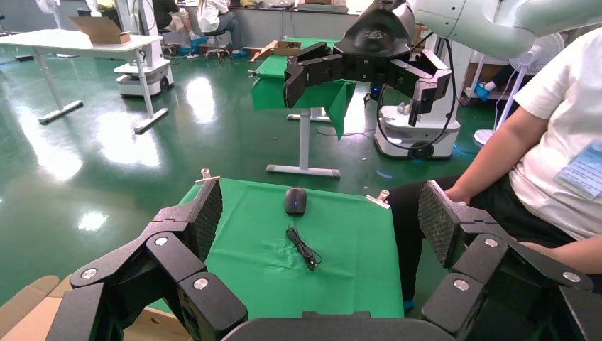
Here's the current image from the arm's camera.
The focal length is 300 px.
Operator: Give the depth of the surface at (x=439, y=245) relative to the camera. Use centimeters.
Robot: 13.1
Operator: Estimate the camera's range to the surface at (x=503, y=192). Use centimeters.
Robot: 68.7
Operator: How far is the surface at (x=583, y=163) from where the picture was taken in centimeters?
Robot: 54.3
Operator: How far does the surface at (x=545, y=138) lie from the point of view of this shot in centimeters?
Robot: 62.0
